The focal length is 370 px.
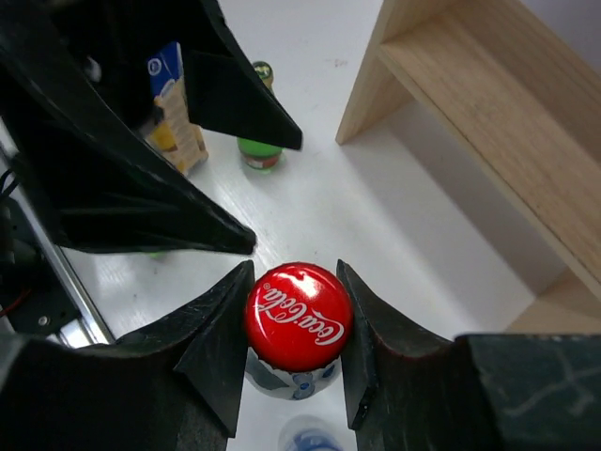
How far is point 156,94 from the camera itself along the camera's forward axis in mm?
378

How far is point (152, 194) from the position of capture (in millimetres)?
151

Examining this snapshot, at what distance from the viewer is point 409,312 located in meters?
0.53

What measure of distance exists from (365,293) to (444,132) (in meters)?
0.59

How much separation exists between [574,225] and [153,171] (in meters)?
0.38

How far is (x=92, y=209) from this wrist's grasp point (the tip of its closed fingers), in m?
0.09

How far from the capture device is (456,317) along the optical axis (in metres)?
0.53

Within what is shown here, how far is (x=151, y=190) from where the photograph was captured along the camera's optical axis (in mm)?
148

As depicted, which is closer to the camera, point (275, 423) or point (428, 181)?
point (275, 423)

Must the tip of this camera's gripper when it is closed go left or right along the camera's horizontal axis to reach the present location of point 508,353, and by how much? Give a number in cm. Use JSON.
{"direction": "right", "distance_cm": 2.3}

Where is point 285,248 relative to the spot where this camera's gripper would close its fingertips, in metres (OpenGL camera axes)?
(-0.028, -0.017, -0.387)

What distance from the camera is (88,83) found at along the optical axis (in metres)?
0.13

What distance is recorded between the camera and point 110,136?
5.11 inches

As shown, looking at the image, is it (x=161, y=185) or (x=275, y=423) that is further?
(x=275, y=423)

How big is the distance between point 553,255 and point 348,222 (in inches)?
13.15

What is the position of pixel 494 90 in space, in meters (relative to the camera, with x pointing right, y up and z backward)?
(0.202, 0.144, -0.397)

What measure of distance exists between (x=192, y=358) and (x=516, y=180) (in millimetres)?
379

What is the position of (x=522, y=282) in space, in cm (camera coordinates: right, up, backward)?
(32.9, -9.0, -56.0)

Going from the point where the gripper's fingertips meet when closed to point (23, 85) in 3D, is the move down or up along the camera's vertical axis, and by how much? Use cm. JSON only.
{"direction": "up", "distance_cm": 5.9}

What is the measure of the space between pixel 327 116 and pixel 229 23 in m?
0.25

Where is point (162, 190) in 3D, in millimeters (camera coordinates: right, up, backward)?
(-58, 13, -147)

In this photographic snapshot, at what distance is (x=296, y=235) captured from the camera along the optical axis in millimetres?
544

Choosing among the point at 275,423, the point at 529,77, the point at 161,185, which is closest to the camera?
the point at 161,185

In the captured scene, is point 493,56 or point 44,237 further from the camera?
point 44,237

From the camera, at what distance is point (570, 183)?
37.0 cm

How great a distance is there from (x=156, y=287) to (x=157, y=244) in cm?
36.4

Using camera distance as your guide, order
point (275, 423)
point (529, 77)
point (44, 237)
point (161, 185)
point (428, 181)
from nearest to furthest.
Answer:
point (161, 185)
point (529, 77)
point (275, 423)
point (44, 237)
point (428, 181)
